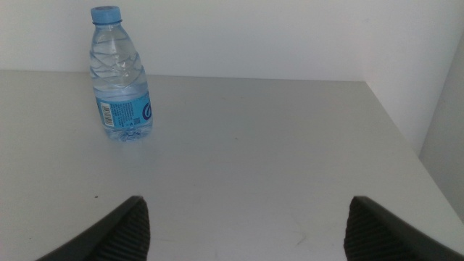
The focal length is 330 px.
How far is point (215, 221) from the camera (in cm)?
31.1
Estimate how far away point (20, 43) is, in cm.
62.3
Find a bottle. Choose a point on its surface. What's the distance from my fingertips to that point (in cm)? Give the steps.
Where the fingertips would meet: pixel (247, 220), depth ≈ 11.9 cm
Bottle: pixel (117, 67), depth ≈ 38.8 cm
Forward = object depth - fingertip depth = 38.8 - 11.9 = 26.9 cm
Right of the fingertips ≈ -13.8 cm
Down from the fingertips ≈ -10.8 cm
Total distance = sqrt(forward^2 + right^2 + down^2) = sqrt(26.9^2 + (-13.8)^2 + (-10.8)^2) = 32.1 cm
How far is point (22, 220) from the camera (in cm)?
31.0
